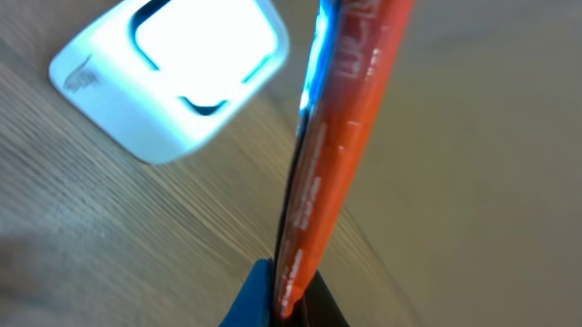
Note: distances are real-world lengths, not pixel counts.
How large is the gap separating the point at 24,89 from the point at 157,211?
11.5 centimetres

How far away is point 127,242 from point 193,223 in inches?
2.12

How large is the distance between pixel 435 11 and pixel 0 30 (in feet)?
0.98

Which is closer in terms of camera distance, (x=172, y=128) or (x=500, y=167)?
(x=172, y=128)

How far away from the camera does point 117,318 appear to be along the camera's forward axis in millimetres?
213

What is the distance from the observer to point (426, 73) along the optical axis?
0.914 ft

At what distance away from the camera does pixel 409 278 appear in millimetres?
452

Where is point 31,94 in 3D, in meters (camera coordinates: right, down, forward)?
(-0.163, -0.044, 0.195)

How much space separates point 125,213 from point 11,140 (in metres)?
0.08

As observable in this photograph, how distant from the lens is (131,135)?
0.22 meters

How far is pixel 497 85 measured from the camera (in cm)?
26.2

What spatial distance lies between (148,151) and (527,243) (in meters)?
0.39

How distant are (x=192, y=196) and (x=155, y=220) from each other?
37mm

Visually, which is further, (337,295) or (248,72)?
(337,295)

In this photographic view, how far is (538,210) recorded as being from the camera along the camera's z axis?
0.31 m

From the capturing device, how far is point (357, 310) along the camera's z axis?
41.8cm

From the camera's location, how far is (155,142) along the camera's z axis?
0.732 feet

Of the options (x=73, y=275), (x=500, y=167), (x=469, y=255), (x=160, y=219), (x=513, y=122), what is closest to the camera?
(x=73, y=275)

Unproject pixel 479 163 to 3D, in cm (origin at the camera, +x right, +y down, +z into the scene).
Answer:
(18.6, -0.1, 30.9)

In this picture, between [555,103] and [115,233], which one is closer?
[115,233]

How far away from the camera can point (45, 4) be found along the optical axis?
20.7 cm

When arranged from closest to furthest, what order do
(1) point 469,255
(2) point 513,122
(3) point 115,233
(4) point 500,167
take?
1. (3) point 115,233
2. (2) point 513,122
3. (4) point 500,167
4. (1) point 469,255

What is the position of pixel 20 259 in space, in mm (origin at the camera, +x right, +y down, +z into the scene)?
(-158, 56, 181)
